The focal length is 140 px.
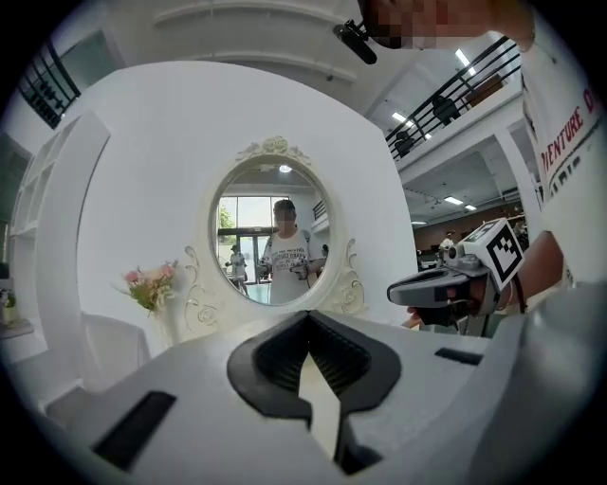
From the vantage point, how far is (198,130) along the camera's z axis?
1.492 feet

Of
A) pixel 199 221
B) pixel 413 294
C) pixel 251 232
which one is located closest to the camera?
pixel 413 294

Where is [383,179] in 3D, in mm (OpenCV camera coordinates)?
(473, -372, 752)

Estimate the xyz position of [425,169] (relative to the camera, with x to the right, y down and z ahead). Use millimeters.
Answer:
(2360, -1419, 2119)

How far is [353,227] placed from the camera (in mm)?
594

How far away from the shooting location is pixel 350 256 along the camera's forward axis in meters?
0.562

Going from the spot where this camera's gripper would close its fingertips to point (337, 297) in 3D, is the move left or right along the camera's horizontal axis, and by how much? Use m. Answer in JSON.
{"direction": "right", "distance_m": 0.118}

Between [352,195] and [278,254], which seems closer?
[278,254]

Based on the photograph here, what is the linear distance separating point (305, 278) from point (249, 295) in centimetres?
21.4

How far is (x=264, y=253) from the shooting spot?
51.6cm

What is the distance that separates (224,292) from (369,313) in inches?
22.84

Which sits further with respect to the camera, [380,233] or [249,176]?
[380,233]

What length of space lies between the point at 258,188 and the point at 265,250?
0.255m

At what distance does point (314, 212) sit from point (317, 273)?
0.253 m

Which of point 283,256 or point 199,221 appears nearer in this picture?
point 199,221

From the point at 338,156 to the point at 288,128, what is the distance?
10.87 inches

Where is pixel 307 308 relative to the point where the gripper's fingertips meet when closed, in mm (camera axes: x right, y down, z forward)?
(4, 180, 362)

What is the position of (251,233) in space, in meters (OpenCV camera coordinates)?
(-0.195, -0.030, 0.512)

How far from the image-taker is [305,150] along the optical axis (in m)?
0.576

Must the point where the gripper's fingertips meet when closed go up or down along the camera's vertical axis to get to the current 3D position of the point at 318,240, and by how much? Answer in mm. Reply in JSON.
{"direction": "up", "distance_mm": 59}

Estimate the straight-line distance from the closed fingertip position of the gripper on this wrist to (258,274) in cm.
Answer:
42.6

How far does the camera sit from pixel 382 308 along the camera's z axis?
0.589 metres

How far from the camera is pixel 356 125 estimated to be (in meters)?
0.774

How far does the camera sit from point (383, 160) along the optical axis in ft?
2.626

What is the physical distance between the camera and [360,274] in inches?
22.44

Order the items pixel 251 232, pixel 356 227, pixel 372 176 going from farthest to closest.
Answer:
pixel 372 176
pixel 356 227
pixel 251 232

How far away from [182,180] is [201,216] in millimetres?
183
